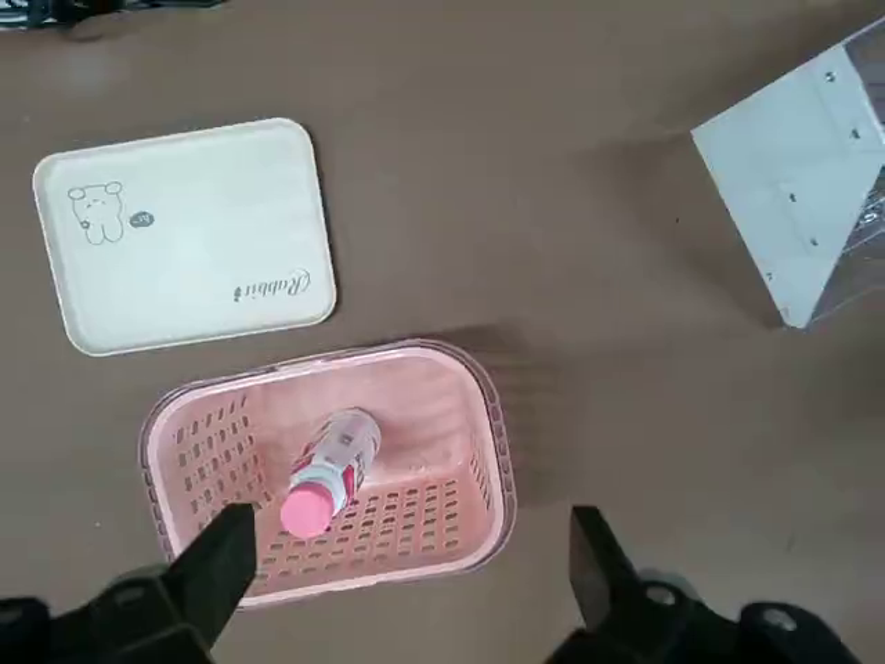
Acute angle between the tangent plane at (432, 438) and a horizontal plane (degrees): 1
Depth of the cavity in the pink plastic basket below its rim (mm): 172
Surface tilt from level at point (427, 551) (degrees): 85
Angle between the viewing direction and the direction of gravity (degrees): 6
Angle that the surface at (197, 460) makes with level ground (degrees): 85
